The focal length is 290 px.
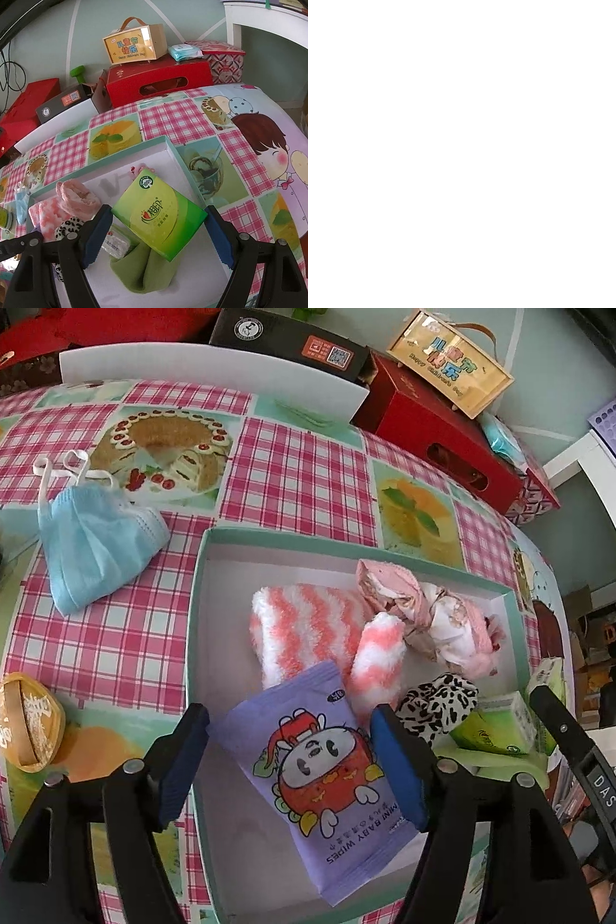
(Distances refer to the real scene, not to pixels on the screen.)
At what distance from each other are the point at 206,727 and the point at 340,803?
0.207 ft

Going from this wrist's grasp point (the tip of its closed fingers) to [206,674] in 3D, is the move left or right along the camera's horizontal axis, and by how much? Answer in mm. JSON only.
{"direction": "left", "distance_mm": 44}

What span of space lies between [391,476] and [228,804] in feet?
1.001

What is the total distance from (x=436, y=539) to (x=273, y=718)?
0.239 metres

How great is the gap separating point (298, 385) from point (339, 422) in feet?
0.247

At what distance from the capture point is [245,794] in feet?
0.429

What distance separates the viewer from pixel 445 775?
6.9 centimetres

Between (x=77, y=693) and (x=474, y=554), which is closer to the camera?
(x=77, y=693)

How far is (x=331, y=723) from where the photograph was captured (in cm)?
11.4

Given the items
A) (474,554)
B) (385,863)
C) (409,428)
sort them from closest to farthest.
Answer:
(385,863) < (474,554) < (409,428)

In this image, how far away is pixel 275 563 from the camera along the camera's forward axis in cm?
17.8

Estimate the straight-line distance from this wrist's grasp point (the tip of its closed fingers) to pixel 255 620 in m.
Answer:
0.045

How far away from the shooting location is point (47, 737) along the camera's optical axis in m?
0.089

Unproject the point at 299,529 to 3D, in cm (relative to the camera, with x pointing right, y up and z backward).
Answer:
(-0.6, 6.1, -19.9)

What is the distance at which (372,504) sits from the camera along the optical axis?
23.8 cm

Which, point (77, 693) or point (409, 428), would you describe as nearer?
point (77, 693)

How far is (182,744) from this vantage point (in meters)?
0.081

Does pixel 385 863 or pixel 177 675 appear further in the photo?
pixel 177 675

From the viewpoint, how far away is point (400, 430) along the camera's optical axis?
34.3 cm

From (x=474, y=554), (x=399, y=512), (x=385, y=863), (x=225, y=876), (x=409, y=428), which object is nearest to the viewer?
(x=385, y=863)

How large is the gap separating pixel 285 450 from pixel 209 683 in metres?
0.196

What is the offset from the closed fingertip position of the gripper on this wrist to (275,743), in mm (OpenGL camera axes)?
(-3, -7, 21)

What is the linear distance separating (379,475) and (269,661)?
22.4 cm

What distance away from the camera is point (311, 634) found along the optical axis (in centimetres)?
13.0

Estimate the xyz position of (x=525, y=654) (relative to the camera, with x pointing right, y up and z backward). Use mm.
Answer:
(220, -34, -231)

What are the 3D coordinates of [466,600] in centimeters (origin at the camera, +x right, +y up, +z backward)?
(9.2, 1.0, -15.2)

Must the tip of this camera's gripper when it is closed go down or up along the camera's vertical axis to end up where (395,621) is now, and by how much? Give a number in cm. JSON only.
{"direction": "up", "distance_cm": 4.0}
